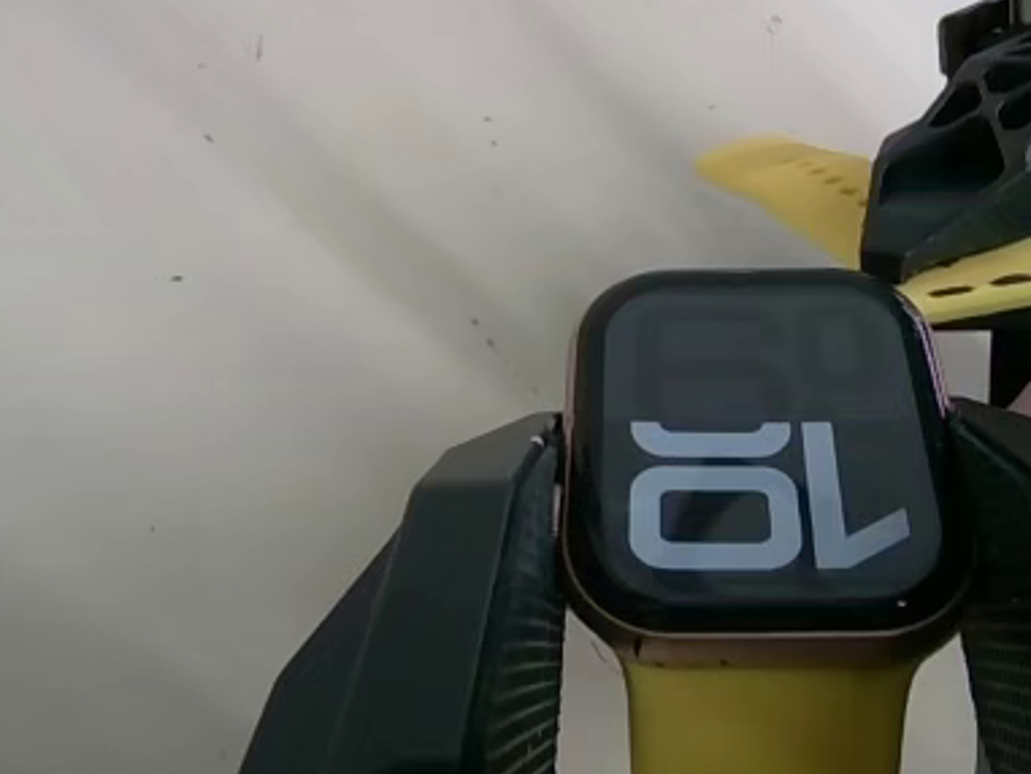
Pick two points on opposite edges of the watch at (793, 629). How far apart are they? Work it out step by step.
True size ≈ 2.9 cm
Edge pixels: (593, 629), (953, 629)
Size in pixels = 953 − 593 = 360 px
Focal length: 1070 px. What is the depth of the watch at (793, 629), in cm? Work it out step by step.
Depth = focal length × true size / size in pixels = 1070 × 2.9 / 360 = 8.6 cm
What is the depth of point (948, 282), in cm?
12.7
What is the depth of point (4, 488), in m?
0.132
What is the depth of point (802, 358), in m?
0.099
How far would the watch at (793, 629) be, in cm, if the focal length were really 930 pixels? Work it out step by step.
Depth = focal length × true size / size in pixels = 930 × 2.9 / 360 = 7.5 cm
